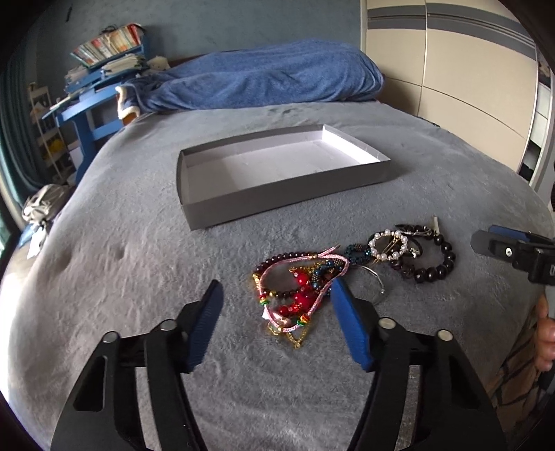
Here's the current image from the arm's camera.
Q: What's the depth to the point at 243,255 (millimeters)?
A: approx. 197 millimeters
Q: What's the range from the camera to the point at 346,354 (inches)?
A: approx. 4.8 inches
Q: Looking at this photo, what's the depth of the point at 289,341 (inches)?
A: approx. 5.3 inches
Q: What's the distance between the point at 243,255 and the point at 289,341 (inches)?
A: approx. 3.6 inches
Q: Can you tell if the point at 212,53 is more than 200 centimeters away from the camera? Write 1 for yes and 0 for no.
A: 0
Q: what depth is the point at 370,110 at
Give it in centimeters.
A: approx. 75.9 centimeters
